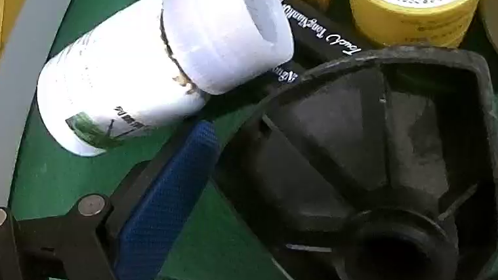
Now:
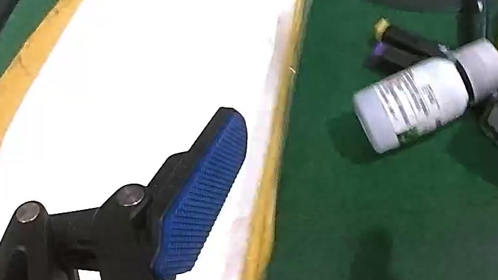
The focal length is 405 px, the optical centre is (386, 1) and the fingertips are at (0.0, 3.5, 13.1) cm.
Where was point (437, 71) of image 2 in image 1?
[133, 24]
